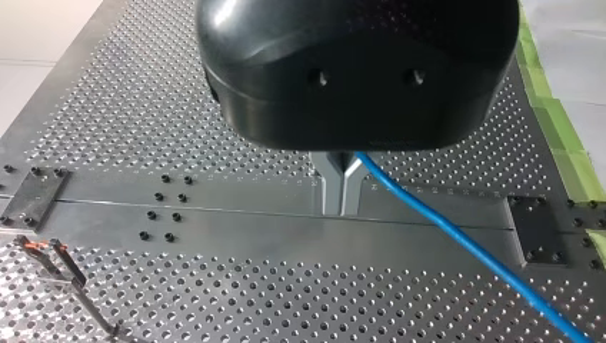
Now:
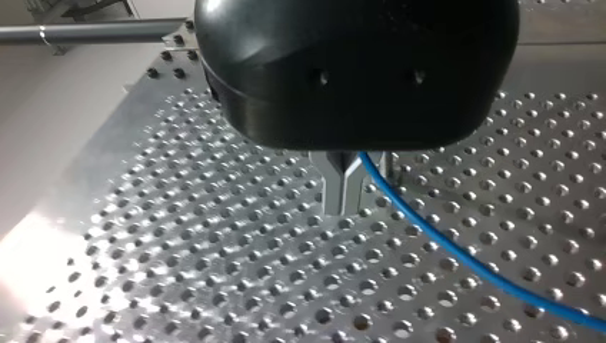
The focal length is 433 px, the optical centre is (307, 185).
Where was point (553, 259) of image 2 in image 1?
out of view
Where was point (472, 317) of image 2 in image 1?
out of view
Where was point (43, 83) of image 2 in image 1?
out of view
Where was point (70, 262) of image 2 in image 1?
out of view
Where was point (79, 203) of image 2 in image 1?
out of view
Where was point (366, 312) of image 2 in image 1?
out of view
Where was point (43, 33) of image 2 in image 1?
out of view
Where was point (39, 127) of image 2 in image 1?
out of view
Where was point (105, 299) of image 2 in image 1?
out of view
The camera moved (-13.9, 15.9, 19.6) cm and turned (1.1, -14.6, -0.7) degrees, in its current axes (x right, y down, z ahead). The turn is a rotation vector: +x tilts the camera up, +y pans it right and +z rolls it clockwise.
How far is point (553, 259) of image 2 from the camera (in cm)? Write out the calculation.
In image 1: out of view, so can't triangulate
Estimated depth ≈ 22.8 cm
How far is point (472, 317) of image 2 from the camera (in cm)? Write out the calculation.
In image 1: out of view, so can't triangulate
Estimated depth ≈ 21.4 cm
